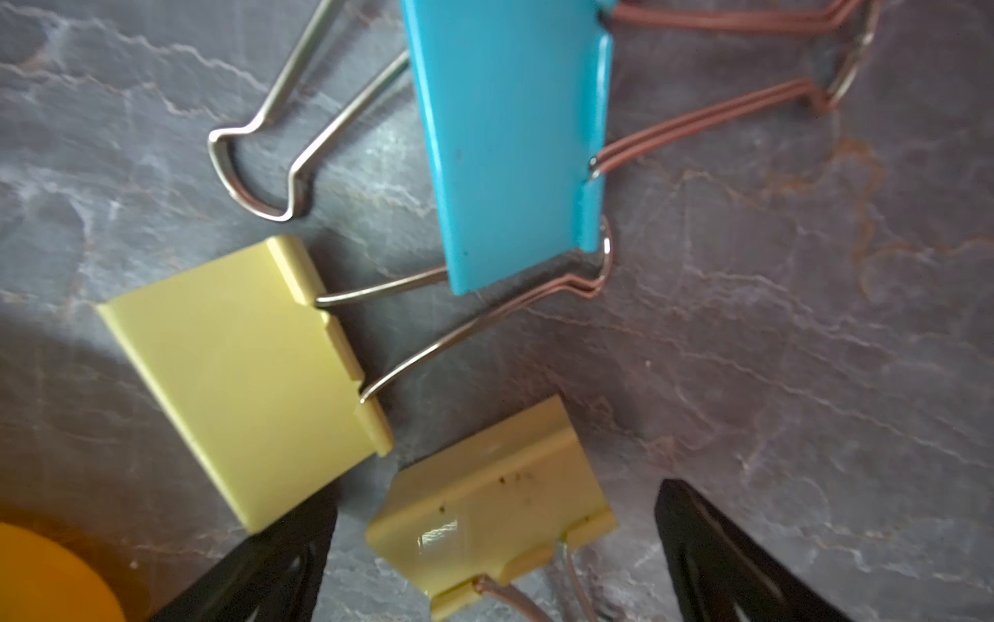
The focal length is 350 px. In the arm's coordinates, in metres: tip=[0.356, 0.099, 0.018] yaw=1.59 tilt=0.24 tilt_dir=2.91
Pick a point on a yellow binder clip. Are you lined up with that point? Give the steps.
Yellow binder clip: pixel (502, 502)
Going straight down, the gripper lands at: (493, 506)
Gap right in the picture ≈ 0.002 m
Gap up in the picture ≈ 0.012 m
Picture right, in the arm's axes = (cos(yaw), sin(yaw)) = (cos(1.59), sin(1.59)) = (-0.019, 1.000)
Picture up, in the arm's axes = (-sin(yaw), cos(yaw)) = (-1.000, -0.019)
Move = gap right × picture right + gap up × picture up = 0.002 × (-0.019, 1.000) + 0.012 × (-1.000, -0.019) = (-0.012, 0.002) m
New position = tip + move = (0.356, 0.099) + (-0.012, 0.002) = (0.344, 0.101) m
Distance to move = √((-0.012)² + 0.002²) = 0.012 m
Lined up (within 0.02 m)? 0.012 < 0.02, so yes
